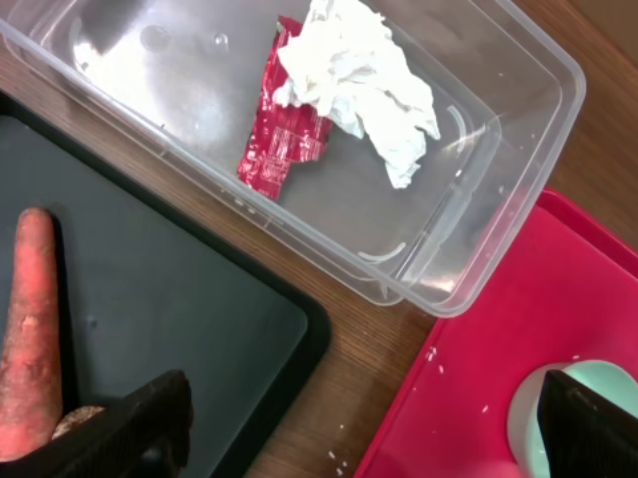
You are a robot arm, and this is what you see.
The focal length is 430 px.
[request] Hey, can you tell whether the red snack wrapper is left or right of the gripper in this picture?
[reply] left
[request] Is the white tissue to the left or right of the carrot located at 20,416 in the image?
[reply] right
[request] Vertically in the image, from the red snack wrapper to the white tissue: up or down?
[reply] up
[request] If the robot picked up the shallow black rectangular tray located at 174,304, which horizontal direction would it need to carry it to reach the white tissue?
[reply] right
